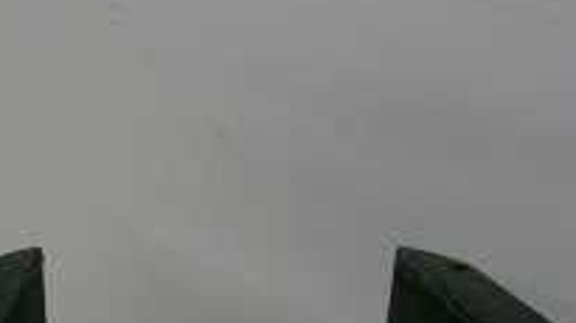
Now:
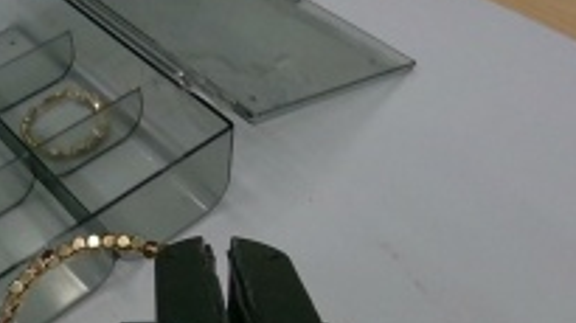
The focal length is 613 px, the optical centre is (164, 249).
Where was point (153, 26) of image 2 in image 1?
out of view
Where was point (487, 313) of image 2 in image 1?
out of view
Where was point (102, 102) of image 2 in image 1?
out of view
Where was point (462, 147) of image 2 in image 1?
out of view
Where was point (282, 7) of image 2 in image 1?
out of view
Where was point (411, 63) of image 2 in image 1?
out of view
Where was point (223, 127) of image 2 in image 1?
out of view
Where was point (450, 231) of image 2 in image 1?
out of view
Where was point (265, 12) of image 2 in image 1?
out of view
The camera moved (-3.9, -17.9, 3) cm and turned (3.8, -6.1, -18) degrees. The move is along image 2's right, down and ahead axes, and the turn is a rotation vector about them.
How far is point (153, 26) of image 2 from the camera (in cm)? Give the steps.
Match in image 1: out of view, so can't triangulate
Estimated depth ≈ 28.9 cm
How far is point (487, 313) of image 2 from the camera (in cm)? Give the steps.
Match in image 1: out of view, so can't triangulate
Estimated depth ≈ 23.0 cm
